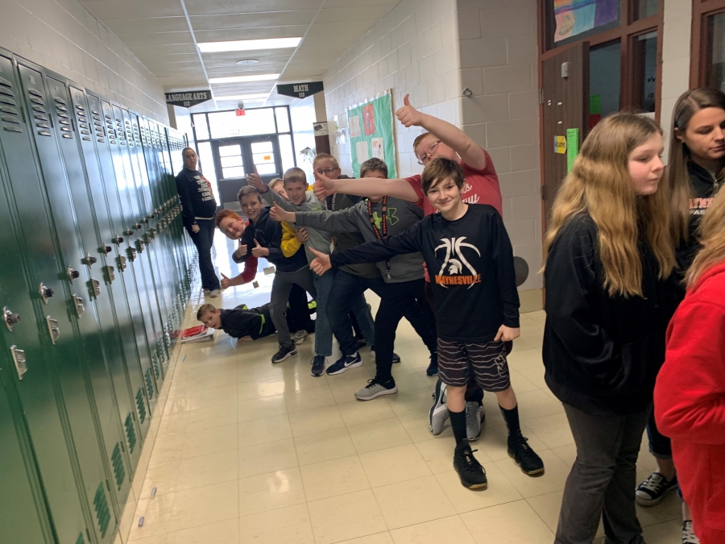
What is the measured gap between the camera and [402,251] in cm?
242

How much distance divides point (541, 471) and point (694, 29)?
218 centimetres

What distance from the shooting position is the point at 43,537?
1463 millimetres

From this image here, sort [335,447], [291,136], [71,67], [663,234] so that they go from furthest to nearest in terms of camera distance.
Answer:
1. [291,136]
2. [71,67]
3. [335,447]
4. [663,234]

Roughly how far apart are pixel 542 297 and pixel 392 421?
208 cm

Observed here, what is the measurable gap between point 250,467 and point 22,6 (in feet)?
7.97

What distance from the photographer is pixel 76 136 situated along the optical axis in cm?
234

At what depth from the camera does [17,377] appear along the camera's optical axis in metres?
1.42

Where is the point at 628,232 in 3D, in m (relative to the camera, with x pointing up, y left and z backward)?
(0.11, -0.71, -1.44)

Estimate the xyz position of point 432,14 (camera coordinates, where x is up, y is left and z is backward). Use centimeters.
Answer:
(205, -56, -429)

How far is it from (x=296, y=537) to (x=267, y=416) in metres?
1.10

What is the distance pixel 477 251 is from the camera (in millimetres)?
2133

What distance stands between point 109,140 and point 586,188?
257 centimetres

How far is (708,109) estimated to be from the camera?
178 centimetres

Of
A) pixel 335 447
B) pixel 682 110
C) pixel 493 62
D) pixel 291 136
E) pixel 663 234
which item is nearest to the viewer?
pixel 663 234

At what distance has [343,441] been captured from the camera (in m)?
2.76

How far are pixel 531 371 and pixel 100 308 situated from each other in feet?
8.04

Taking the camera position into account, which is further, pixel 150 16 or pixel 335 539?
pixel 150 16

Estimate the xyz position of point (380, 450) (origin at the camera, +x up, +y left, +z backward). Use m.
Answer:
(-0.87, -0.09, -2.64)

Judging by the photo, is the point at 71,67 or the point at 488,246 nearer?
the point at 488,246

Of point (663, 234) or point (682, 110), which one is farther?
point (682, 110)

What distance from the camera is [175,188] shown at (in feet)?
19.7

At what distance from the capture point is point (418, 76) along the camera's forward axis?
15.7 ft
